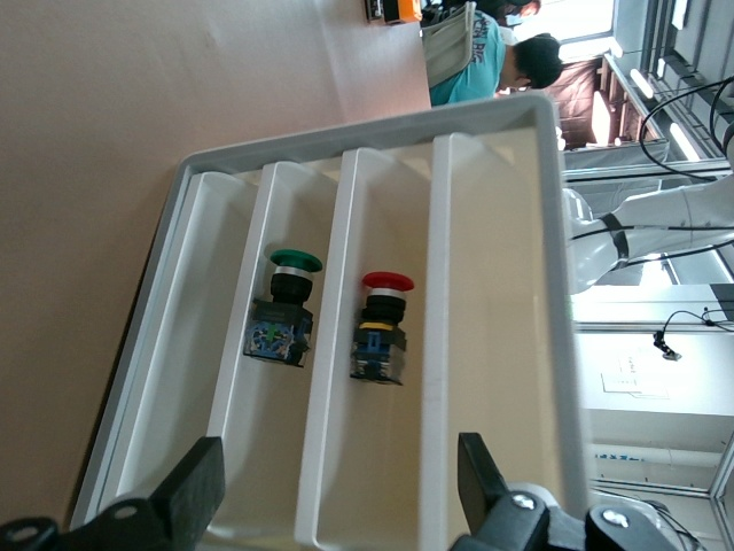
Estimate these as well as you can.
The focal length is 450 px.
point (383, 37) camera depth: 92.1 cm
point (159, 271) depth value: 32.4 cm
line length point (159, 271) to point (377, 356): 17.2 cm
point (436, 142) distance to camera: 28.8 cm
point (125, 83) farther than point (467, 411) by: 6.6 cm
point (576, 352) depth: 20.8 cm
